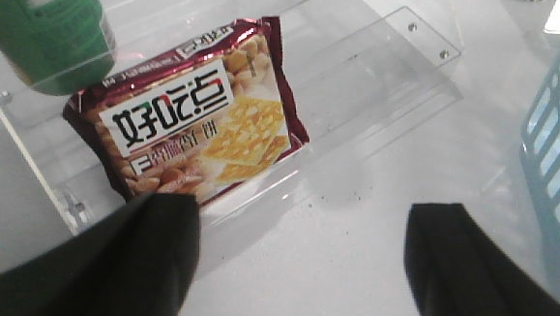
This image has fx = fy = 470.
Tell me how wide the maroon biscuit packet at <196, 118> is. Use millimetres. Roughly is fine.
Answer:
around 133mm
